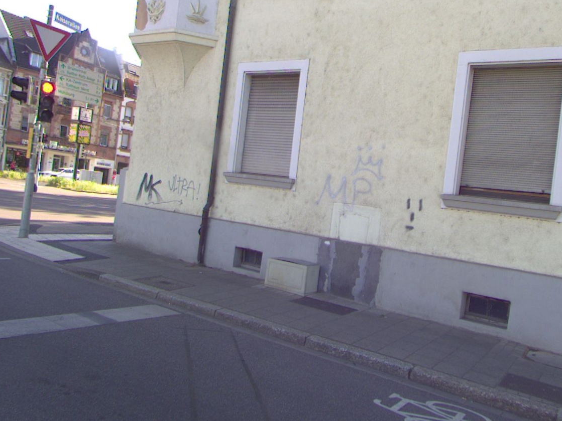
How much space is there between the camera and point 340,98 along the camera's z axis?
7695 mm

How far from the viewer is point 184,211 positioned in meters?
9.66

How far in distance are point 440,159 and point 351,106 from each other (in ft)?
5.42

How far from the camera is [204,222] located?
356 inches

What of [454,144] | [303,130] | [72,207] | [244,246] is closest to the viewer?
[454,144]

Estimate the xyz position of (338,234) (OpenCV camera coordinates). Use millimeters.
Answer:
(902, 350, 7645)

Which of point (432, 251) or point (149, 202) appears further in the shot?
point (149, 202)

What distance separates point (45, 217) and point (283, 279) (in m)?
11.0

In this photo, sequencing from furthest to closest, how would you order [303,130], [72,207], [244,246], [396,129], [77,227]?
[72,207] → [77,227] → [244,246] → [303,130] → [396,129]

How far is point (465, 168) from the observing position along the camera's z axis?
21.9 feet

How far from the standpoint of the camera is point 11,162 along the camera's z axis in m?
58.8

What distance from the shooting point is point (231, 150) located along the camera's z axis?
899cm

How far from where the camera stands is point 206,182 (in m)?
9.37

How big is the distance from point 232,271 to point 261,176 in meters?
1.67

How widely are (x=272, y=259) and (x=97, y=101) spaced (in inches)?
235

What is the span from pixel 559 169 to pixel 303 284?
378cm

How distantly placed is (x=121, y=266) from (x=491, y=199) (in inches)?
234

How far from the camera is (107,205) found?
2482 centimetres

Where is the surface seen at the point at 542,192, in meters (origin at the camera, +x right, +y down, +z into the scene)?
(3.35, -0.22, 6.08)

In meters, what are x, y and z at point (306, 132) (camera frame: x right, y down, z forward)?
(0.42, -1.23, 8.07)

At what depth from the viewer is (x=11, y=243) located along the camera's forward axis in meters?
9.98

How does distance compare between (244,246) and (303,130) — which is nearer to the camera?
(303,130)
